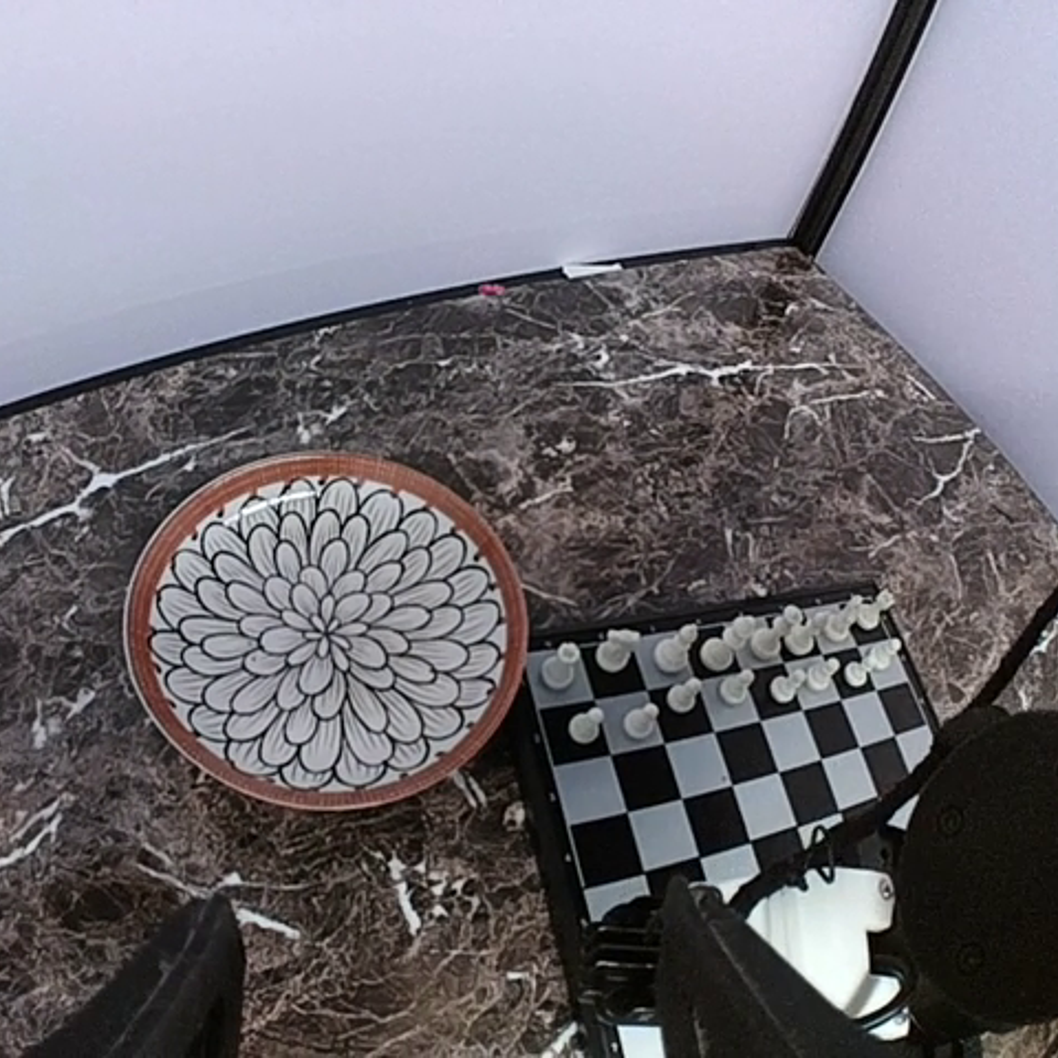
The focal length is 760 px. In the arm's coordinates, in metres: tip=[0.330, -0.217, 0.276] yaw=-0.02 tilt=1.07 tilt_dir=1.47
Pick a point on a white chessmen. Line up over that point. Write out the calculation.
White chessmen: at (556, 671)
Going straight down, the gripper lands at: (359, 996)
Gap right in the image ~ 0.095 m
Gap up in the image ~ 0.163 m
Image right, in the arm's axes = (cos(yaw), sin(yaw)) = (cos(-0.02), sin(-0.02)) = (1.000, -0.020)
Image up, in the arm's axes = (-sin(yaw), cos(yaw)) = (0.020, 1.000)
Move = gap right * image right + gap up * image up = 0.095 * (1.000, -0.020) + 0.163 * (0.020, 1.000) = (0.098, 0.161) m
New position = tip + move = (0.330, -0.217) + (0.098, 0.161) = (0.428, -0.056) m
Distance to move = sqrt(0.098**2 + 0.161**2) = 0.188 m
Lined up to begin with (within 0.02 m)? 0.188 >= 0.02, so no
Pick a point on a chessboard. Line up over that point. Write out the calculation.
Chessboard: at (728, 787)
Going straight down, the gripper lands at: (359, 996)
Gap right in the image ~ 0.188 m
Gap up in the image ~ 0.100 m
Image right, in the arm's axes = (cos(yaw), sin(yaw)) = (cos(-0.02), sin(-0.02)) = (1.000, -0.020)
Image up, in the arm's axes = (-sin(yaw), cos(yaw)) = (0.020, 1.000)
Move = gap right * image right + gap up * image up = 0.188 * (1.000, -0.020) + 0.100 * (0.020, 1.000) = (0.190, 0.096) m
New position = tip + move = (0.330, -0.217) + (0.190, 0.096) = (0.520, -0.121) m
Distance to move = sqrt(0.190**2 + 0.096**2) = 0.213 m
Lined up to begin with (within 0.02 m)? 0.213 >= 0.02, so no
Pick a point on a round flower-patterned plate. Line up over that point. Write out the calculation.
Round flower-patterned plate: at (327, 607)
Going straight down, the gripper lands at: (359, 996)
Gap right in the image ~ -0.026 m
Gap up in the image ~ 0.202 m
Image right, in the arm's axes = (cos(yaw), sin(yaw)) = (cos(-0.02), sin(-0.02)) = (1.000, -0.020)
Image up, in the arm's axes = (-sin(yaw), cos(yaw)) = (0.020, 1.000)
Move = gap right * image right + gap up * image up = -0.026 * (1.000, -0.020) + 0.202 * (0.020, 1.000) = (-0.022, 0.203) m
New position = tip + move = (0.330, -0.217) + (-0.022, 0.203) = (0.308, -0.014) m
Distance to move = sqrt((-0.022)**2 + 0.203**2) = 0.204 m
Lined up to begin with (within 0.02 m)? 0.204 >= 0.02, so no
